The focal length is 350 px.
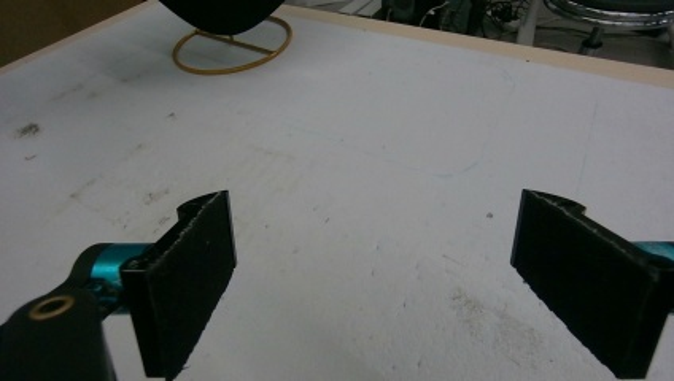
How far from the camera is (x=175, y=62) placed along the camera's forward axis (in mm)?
435

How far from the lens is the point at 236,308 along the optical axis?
0.21m

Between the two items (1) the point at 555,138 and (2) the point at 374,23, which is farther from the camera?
(2) the point at 374,23

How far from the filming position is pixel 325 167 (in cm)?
28.7

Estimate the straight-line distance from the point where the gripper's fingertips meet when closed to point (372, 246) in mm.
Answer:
126

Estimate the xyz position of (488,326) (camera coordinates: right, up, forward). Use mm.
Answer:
(85, -76, 192)

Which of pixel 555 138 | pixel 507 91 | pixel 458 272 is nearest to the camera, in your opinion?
pixel 458 272

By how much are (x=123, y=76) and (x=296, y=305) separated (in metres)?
0.39

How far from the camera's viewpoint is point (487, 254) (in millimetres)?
221

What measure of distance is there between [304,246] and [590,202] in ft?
0.66

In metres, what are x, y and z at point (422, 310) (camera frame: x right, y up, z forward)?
(0.050, -0.070, 0.201)

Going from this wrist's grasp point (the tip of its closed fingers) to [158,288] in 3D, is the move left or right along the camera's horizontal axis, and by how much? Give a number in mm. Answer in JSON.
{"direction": "left", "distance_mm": 41}

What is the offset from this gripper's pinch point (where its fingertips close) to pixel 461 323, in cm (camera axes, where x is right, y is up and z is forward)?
(6.2, -6.9, 8.2)

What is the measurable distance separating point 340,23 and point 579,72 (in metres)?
0.29

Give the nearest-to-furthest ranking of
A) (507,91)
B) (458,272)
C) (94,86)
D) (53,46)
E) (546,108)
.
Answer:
(458,272)
(546,108)
(507,91)
(94,86)
(53,46)

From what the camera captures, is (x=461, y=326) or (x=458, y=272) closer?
(x=461, y=326)

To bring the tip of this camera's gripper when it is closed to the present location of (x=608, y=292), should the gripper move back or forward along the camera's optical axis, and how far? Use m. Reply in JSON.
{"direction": "back", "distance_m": 0.042}

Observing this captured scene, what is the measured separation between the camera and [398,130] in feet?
1.01

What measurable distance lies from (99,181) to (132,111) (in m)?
0.11

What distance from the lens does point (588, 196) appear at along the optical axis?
0.799 feet

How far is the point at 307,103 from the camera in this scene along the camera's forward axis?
35.0 centimetres

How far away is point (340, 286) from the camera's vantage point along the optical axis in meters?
0.22

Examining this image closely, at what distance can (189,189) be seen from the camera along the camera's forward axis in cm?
28.5

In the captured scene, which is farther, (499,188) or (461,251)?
(499,188)

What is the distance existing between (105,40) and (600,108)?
0.63 meters

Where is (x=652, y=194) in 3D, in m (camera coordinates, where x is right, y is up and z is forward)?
(0.221, -0.003, 0.239)
